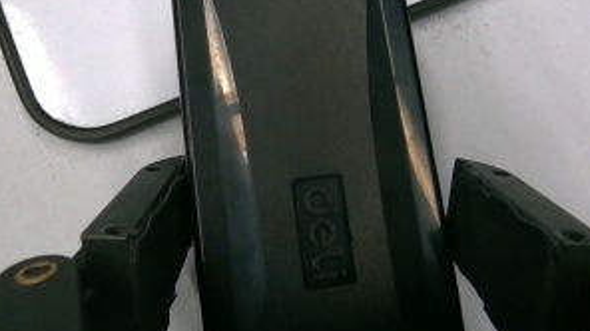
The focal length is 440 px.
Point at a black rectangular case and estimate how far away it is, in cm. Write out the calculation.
Position in the image: (327, 282)
Opposite edges: (194, 181), (432, 158)
Size in the image = √((432 - 194)² + (181 - 158)²) = 239 px
Physical size ≈ 4.7 cm
Distance from the camera = focal length × physical size / size in the image = 440 × 4.7 / 239 = 8.7 cm
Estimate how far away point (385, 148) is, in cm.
8.6
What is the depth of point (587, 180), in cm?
12.0
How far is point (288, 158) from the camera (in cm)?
8.4
